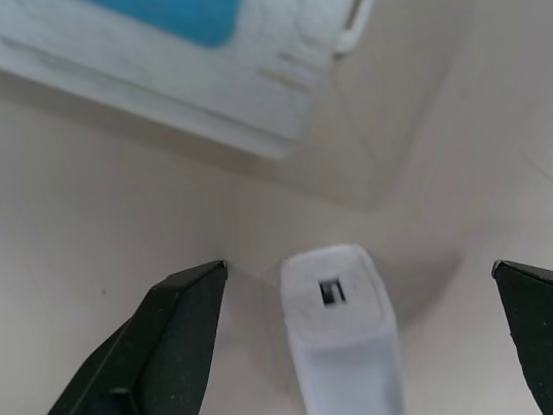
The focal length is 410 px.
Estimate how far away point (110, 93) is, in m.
0.065
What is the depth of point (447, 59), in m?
0.085
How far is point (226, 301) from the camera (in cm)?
11.0
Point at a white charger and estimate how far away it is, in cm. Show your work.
Pixel: (340, 320)
Edges: (298, 375), (398, 353)
Apparent size = √((398 − 298)² + (375 − 353)²) = 102 px
Real size ≈ 2.3 cm
Depth = focal length × real size / apparent size = 410 × 2.3 / 102 = 9.2 cm
